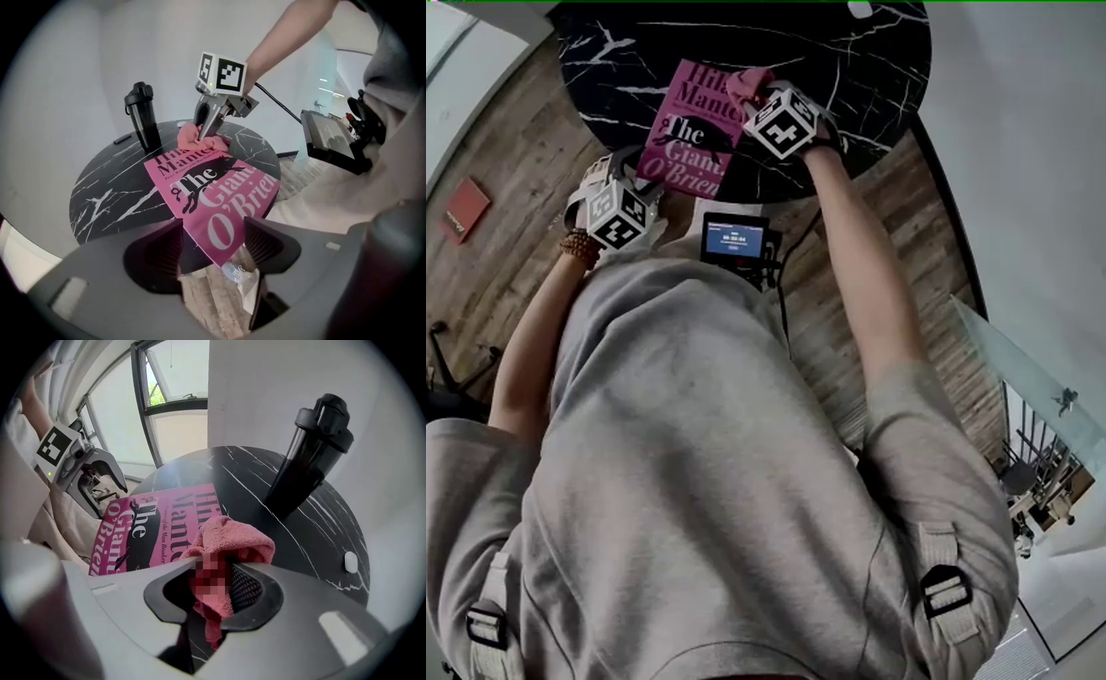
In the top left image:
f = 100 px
Relative to the camera, the tall black shaker bottle at (143, 117) sits at a depth of 24.7 centimeters.
When the surface at (246, 202) and the surface at (209, 184) are compared by camera distance, the farther is the surface at (209, 184).
In this image, the depth of the surface at (241, 233) is roughly 10.3 centimeters.
In the depth comparison of the surface at (237, 240) and the surface at (249, 211), the closer one is the surface at (237, 240).
